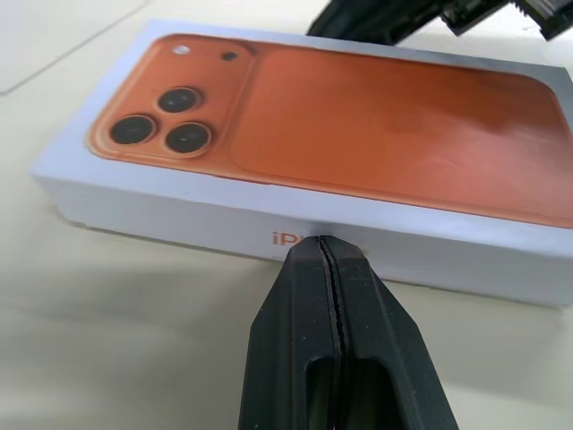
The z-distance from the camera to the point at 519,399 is 0.097 metres.
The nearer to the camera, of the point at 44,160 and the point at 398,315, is the point at 398,315.
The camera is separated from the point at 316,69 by 0.129 metres.
